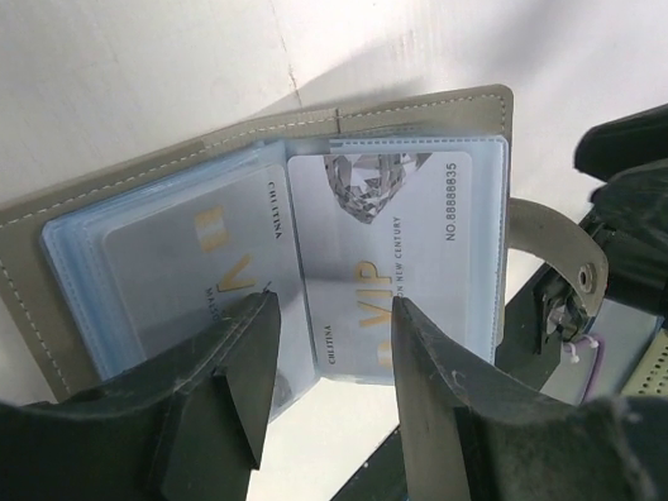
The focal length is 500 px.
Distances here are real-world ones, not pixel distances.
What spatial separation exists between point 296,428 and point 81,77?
154 mm

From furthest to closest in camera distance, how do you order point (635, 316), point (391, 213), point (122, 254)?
point (635, 316) → point (391, 213) → point (122, 254)

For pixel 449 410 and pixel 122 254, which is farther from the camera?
pixel 122 254

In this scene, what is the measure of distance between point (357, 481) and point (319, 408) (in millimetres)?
70

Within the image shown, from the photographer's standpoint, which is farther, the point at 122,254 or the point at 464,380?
the point at 122,254

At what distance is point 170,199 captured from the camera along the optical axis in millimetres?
122

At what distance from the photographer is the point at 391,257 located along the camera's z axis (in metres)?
0.157

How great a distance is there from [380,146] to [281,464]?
14.1 cm

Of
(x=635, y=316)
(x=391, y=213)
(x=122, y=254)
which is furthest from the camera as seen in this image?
(x=635, y=316)

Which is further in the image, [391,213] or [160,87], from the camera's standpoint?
[391,213]

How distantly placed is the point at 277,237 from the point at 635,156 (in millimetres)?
116

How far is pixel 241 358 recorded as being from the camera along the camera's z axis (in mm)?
99

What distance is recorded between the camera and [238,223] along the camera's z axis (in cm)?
13.7

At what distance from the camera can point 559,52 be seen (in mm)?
268

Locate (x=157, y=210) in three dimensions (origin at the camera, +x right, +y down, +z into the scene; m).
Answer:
(-0.042, -0.009, 0.119)

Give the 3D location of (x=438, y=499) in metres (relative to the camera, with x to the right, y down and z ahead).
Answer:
(0.013, 0.031, 0.062)

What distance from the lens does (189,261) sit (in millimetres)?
128

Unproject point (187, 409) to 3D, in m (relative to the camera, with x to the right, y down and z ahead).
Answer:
(-0.020, 0.022, 0.069)

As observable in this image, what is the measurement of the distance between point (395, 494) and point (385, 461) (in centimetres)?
3.4

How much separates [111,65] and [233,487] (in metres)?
0.097

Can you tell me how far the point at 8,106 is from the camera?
0.105 metres

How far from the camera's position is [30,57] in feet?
0.345

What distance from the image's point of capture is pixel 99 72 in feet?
0.378
